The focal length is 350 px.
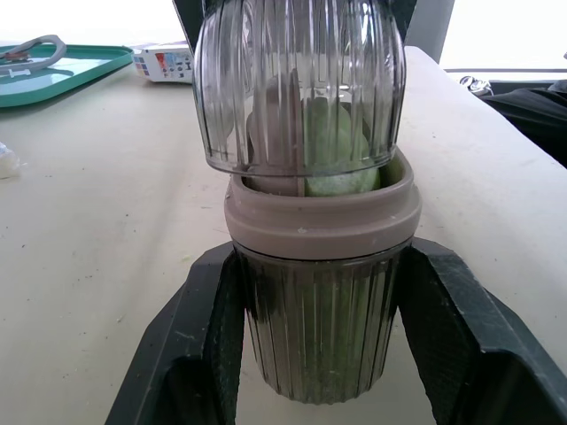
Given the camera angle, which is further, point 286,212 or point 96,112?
point 96,112

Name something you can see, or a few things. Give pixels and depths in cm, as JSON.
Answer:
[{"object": "pale green soap", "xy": [341, 147], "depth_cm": 6.4}]

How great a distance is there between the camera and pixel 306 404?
0.10 metres

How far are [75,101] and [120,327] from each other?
316 mm

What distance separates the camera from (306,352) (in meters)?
0.08

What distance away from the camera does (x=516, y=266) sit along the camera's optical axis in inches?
6.55

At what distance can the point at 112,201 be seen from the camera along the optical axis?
21.2 centimetres

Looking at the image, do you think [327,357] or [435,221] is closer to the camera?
[327,357]

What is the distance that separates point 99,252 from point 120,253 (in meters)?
0.01

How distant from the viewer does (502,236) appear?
0.603ft

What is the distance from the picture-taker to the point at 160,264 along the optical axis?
168 mm

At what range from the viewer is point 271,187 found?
6.9 cm

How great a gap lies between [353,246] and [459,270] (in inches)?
0.86

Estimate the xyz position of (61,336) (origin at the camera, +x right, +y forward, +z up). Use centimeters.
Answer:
(-8.9, 13.6, -4.7)

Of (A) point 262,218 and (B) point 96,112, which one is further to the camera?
(B) point 96,112

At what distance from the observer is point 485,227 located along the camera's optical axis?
0.623ft

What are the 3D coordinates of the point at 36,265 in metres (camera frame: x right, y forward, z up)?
(-0.123, 0.170, -0.024)
